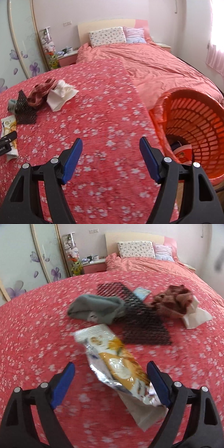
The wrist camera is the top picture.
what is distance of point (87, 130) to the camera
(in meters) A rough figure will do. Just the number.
0.18
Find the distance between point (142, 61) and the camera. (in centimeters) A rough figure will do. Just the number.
102
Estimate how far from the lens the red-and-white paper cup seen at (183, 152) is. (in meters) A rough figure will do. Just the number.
0.31
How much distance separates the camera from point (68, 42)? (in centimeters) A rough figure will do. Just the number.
165
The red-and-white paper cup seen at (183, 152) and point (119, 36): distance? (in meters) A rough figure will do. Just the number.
1.98
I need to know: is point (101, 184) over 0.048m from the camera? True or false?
True
